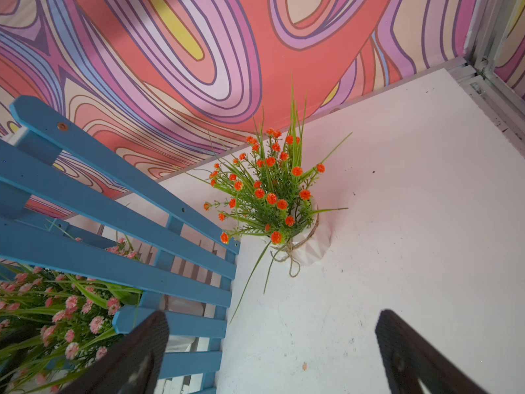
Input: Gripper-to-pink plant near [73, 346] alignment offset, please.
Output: left by 0.197 m, then down by 0.130 m
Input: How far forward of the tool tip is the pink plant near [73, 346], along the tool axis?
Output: 0.067 m
